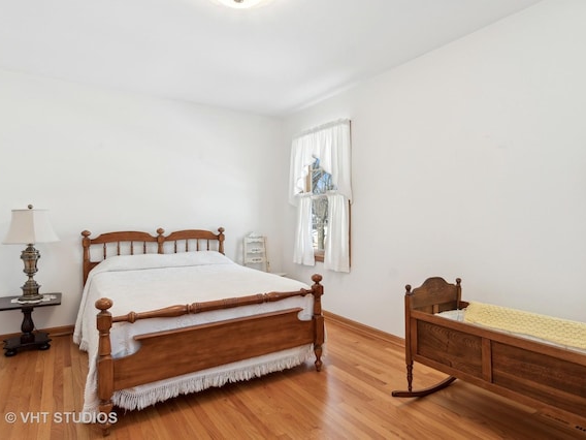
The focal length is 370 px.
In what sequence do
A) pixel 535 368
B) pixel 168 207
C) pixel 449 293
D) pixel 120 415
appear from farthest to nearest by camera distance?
pixel 168 207, pixel 449 293, pixel 120 415, pixel 535 368

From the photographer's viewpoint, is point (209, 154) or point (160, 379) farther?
point (209, 154)

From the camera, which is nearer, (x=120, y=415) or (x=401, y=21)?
(x=120, y=415)

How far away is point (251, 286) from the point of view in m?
3.02

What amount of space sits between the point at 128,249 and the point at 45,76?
6.43 ft

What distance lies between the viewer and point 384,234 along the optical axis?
142 inches

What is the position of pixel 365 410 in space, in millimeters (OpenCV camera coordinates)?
(452, 1181, 2259)

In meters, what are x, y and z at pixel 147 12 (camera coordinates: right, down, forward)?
(-1.02, -1.45, 2.58)

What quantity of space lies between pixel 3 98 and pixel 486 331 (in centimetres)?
459

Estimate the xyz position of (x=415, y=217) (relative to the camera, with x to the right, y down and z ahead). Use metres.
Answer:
(1.11, -0.02, 3.31)

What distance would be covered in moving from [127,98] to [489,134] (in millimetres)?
3771

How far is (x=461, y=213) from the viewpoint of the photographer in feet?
9.58

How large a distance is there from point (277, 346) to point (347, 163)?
211 centimetres

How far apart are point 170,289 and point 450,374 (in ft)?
6.90

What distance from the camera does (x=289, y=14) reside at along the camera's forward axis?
260cm

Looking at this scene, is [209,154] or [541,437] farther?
[209,154]

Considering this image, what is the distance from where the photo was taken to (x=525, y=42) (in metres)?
2.50

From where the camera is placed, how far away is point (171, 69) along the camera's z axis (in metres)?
3.57

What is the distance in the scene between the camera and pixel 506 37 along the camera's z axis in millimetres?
2618

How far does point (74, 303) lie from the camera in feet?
12.9

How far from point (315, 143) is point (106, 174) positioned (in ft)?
7.90

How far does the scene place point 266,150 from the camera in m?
5.24

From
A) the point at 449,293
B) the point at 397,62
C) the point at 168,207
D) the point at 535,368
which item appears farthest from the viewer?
the point at 168,207
